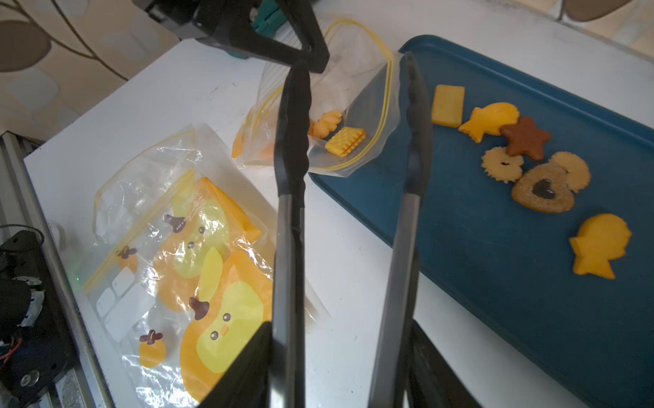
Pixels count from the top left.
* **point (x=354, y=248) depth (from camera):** 0.26 meters
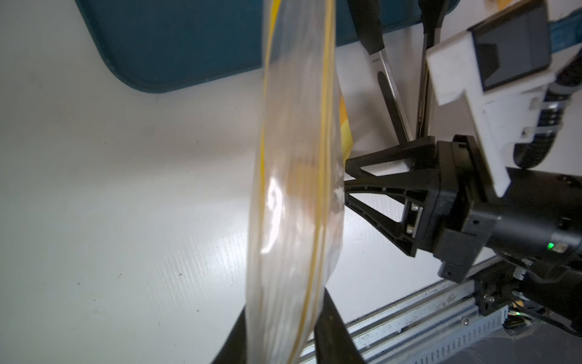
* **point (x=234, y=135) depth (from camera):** 0.20 meters
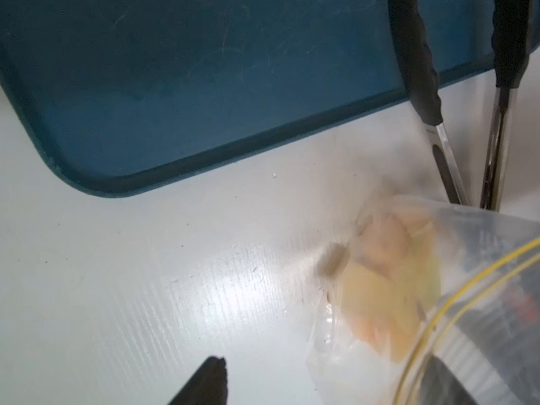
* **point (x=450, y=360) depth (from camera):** 0.17 meters
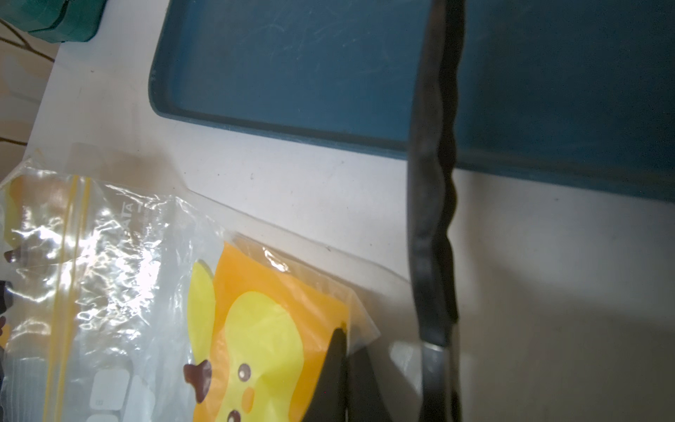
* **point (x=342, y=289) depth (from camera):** 0.10 meters
